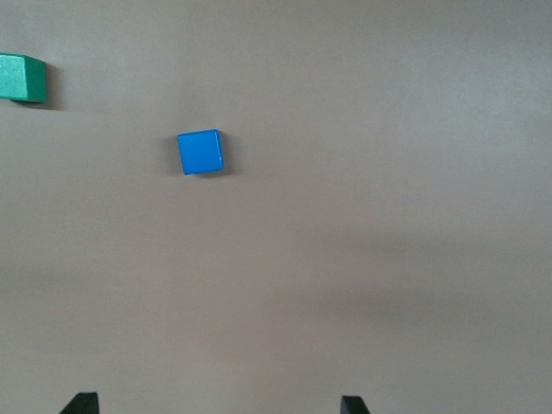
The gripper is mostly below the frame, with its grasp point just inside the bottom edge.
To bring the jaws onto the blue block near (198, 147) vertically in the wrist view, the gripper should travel 153 millimetres up.
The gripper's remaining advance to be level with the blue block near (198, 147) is 363 millimetres.
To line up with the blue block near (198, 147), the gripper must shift left.
